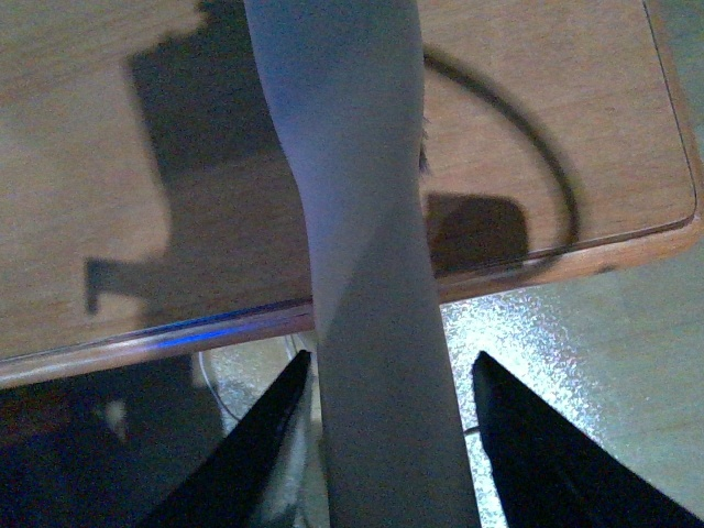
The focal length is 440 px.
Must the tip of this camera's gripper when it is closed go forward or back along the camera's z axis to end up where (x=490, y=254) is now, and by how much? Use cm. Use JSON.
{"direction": "forward", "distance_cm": 4.9}

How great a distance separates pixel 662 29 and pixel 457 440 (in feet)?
0.508

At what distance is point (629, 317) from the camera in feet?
2.085

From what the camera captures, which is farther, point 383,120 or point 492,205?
point 492,205

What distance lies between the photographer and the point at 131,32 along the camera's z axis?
0.604 ft

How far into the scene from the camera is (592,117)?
0.149m

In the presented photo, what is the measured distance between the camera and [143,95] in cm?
18.0

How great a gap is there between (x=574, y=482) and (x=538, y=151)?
11.8 cm

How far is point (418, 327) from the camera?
0.083m

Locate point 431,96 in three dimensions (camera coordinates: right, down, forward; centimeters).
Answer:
(2.9, -6.3, 15.9)

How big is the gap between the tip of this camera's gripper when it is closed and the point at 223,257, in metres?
0.091

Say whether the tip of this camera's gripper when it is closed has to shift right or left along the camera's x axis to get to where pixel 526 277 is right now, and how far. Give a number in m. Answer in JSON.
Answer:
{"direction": "right", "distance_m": 0.051}

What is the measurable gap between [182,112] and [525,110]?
0.131 m

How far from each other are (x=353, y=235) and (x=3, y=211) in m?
0.183

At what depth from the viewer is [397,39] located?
0.097 metres

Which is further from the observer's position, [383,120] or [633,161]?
[633,161]

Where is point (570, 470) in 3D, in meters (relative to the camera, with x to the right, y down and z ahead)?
(0.033, 0.030, 0.065)

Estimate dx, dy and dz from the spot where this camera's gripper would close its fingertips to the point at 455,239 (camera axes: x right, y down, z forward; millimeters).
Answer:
(28, -33, 52)

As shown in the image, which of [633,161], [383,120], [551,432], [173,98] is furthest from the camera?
[173,98]

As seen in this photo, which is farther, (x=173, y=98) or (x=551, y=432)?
(x=173, y=98)

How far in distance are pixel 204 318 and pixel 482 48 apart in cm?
14.3

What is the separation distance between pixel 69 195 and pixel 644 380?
72.5 centimetres

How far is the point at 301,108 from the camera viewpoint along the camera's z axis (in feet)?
0.315

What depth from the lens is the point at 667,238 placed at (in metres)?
0.141

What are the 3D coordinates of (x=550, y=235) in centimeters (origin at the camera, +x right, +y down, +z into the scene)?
(6.7, -1.1, 14.8)

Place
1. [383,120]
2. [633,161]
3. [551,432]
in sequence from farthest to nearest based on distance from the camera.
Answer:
[633,161]
[383,120]
[551,432]

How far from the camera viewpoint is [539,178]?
15.0cm
